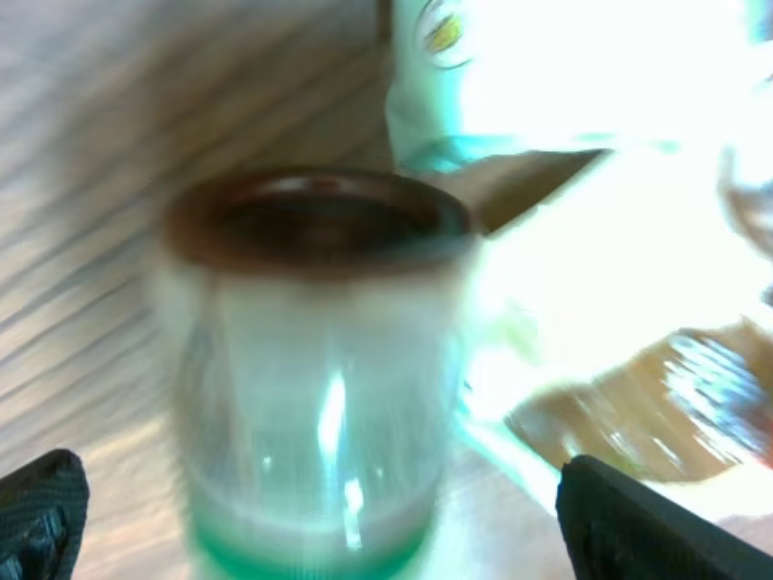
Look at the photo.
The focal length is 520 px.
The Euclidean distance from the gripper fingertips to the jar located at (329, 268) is 0.040m.
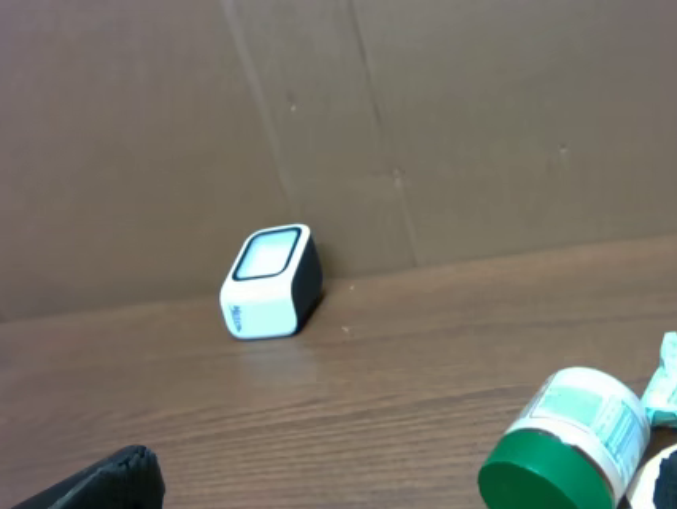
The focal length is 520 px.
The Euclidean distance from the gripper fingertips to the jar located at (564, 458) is 0.175m.
